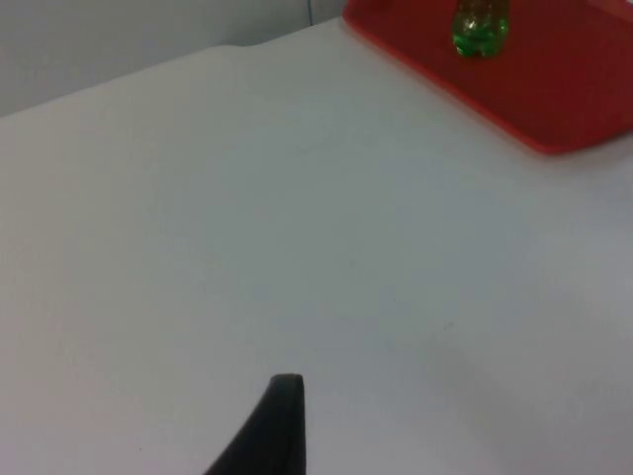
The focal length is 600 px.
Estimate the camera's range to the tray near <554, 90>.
around 62.4 cm

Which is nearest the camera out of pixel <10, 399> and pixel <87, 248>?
pixel <10, 399>

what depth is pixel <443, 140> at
around 59.5 cm

